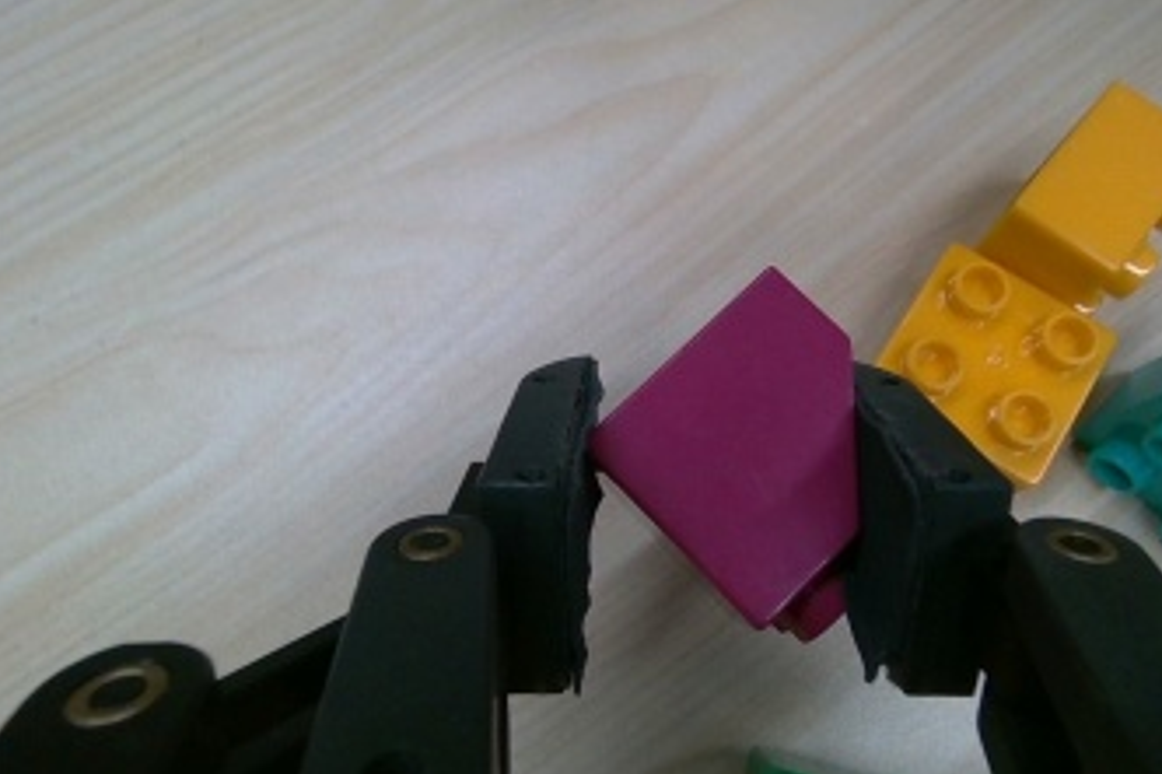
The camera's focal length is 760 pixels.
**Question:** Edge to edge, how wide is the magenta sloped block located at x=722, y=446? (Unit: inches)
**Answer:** 1.3 in

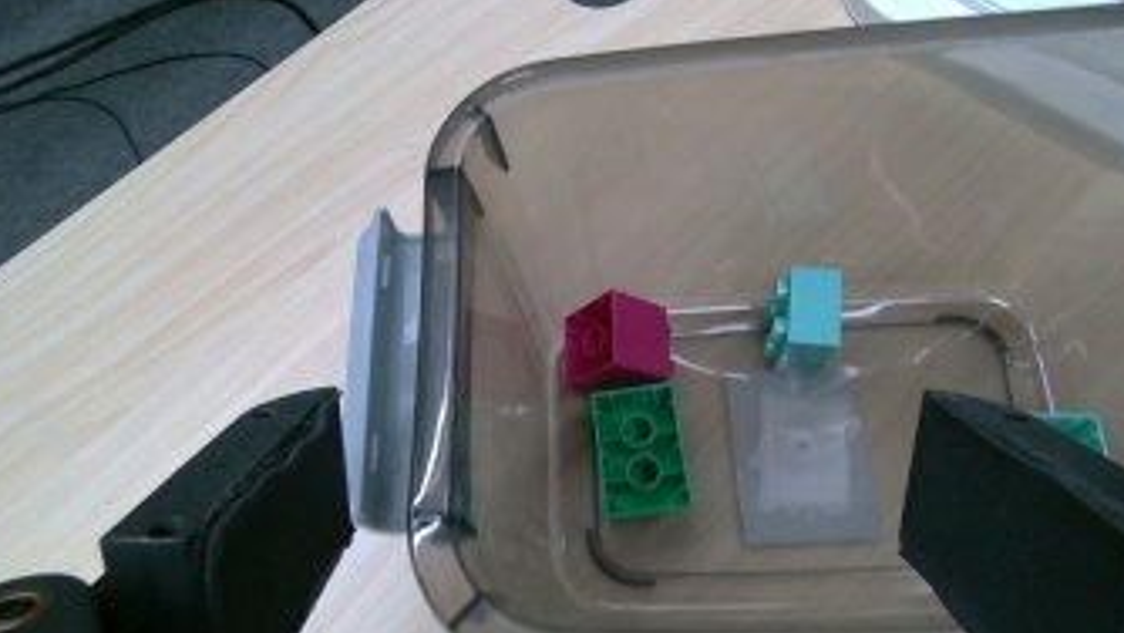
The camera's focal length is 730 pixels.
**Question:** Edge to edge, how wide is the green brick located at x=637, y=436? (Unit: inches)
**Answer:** 1.3 in

